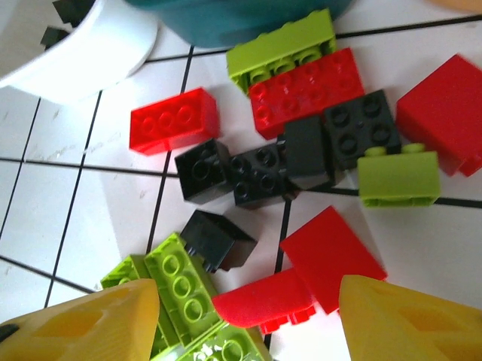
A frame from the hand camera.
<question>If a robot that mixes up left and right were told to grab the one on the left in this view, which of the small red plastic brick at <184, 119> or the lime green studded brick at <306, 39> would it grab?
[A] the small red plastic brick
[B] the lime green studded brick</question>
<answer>[B] the lime green studded brick</answer>
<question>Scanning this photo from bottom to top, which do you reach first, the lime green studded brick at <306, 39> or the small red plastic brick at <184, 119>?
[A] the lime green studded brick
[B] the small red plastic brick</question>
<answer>[B] the small red plastic brick</answer>
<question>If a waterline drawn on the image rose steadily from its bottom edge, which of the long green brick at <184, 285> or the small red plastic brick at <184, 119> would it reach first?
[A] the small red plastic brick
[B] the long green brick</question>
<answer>[B] the long green brick</answer>
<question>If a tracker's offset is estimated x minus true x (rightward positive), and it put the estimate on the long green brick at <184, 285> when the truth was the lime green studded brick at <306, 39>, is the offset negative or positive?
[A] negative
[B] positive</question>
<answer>[A] negative</answer>
